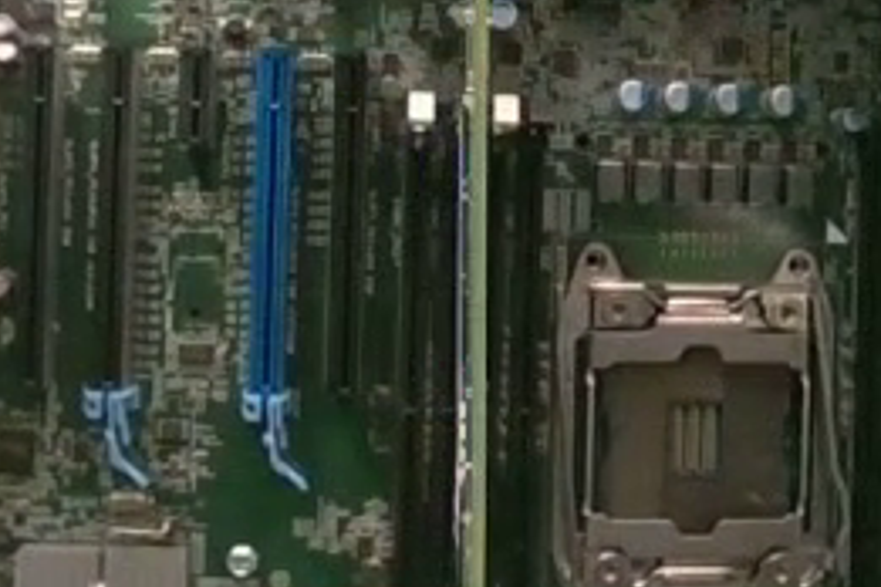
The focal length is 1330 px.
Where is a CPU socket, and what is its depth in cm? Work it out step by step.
Position in the image: (693, 426)
Edge pixels: (555, 435), (832, 435)
Span in pixels = 832 - 555 = 277 px
True span ≈ 7.6 cm
Distance from the camera = focal length × true span / span in pixels = 1330 × 7.6 / 277 = 36.5 cm
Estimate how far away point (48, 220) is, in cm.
34.4
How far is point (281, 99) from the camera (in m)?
0.349
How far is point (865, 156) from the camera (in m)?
0.363
